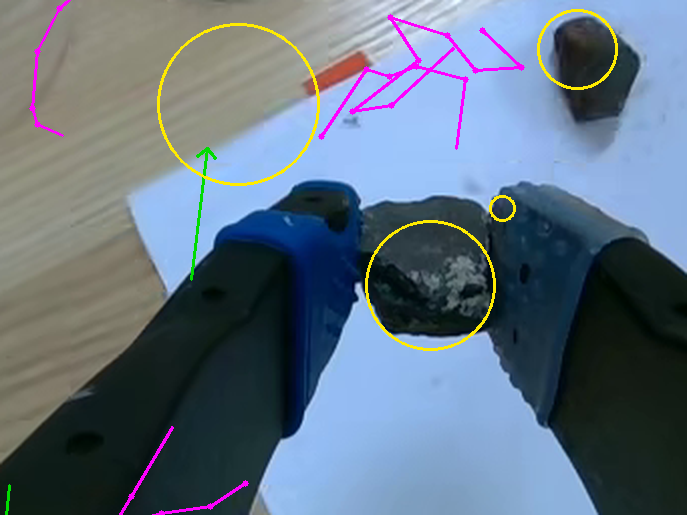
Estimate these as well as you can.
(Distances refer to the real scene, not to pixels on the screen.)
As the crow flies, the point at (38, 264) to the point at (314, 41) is 10.4 centimeters.
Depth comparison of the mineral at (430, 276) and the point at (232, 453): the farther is the mineral at (430, 276).
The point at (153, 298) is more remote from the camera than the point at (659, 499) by 13.1 centimeters.
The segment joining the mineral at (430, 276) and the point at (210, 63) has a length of 12.9 centimeters.
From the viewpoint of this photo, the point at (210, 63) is 23.3 centimeters away.
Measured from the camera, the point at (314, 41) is 23.1 centimeters away.
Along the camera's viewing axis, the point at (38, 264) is 23.0 centimeters out.
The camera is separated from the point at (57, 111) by 23.5 centimeters.
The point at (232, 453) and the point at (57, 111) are 16.8 centimeters apart.
